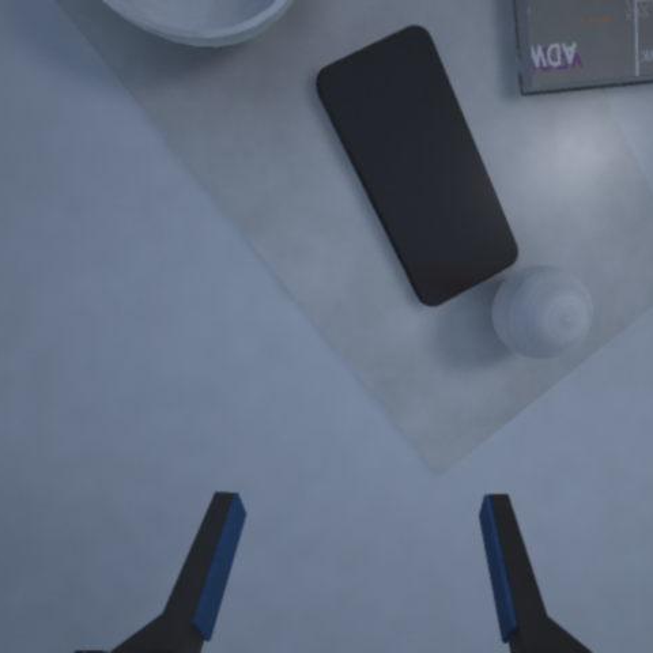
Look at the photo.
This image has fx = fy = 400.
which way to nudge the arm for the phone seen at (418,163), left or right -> Right.
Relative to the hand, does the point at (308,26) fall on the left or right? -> It's left for the point at (308,26).
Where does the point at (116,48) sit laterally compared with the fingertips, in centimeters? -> For the point at (116,48): 13.3 centimeters left.
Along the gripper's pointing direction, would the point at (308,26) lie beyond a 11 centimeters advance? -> yes
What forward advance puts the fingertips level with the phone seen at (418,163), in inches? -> The phone seen at (418,163): 7.1 inches.
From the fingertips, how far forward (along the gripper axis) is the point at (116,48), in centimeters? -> 18.5 centimeters forward.
